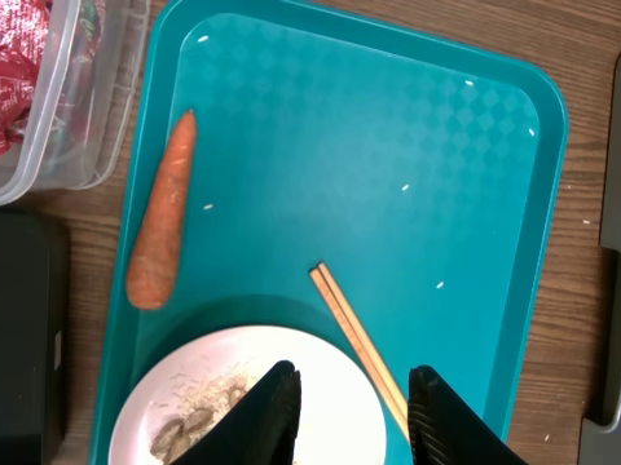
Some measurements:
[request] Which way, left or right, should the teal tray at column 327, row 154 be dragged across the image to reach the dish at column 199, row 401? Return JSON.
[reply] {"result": "left"}
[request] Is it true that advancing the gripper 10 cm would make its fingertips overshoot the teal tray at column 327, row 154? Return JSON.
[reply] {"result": false}
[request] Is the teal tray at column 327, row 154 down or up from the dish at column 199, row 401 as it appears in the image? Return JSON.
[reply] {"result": "up"}
